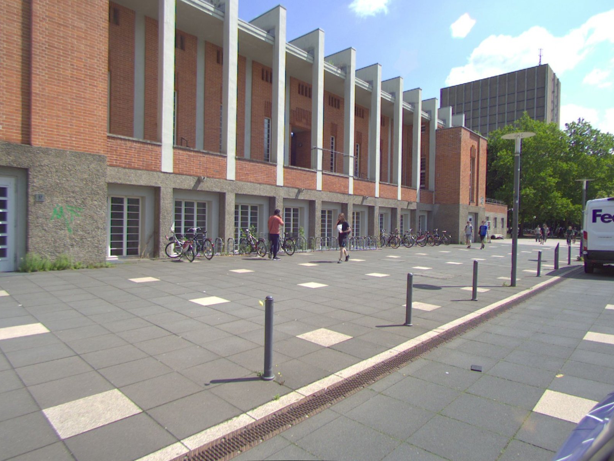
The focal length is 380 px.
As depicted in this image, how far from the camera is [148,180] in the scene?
13638 mm

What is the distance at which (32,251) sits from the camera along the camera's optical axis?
30.4 feet

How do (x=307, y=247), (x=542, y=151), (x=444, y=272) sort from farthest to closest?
(x=542, y=151)
(x=307, y=247)
(x=444, y=272)

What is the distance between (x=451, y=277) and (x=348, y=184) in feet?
40.1

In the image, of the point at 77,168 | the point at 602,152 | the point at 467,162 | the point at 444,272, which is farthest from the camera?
the point at 602,152

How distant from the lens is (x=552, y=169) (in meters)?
54.5

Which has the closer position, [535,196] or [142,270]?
[142,270]

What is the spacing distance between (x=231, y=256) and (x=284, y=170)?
5.90 meters

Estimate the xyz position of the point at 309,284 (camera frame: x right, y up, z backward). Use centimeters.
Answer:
(5, -124, -914)

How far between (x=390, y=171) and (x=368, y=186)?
7.80 meters

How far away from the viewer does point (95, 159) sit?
10.3 meters

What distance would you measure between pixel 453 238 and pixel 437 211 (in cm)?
246

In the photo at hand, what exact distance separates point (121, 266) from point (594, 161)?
6700 cm

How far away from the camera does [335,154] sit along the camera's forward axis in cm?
2587

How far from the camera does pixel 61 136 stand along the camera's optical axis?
32.0 ft

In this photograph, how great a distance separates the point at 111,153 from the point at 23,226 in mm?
4104

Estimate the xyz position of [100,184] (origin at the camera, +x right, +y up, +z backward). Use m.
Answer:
(-5.81, 1.25, -10.47)

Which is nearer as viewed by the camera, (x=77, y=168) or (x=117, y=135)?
(x=77, y=168)

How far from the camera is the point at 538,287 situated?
9855mm

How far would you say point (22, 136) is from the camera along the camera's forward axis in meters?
9.20

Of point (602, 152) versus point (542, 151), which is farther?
point (542, 151)

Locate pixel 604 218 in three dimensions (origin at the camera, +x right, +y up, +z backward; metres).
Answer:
(9.82, 0.38, -13.01)

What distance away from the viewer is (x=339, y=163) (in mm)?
26141
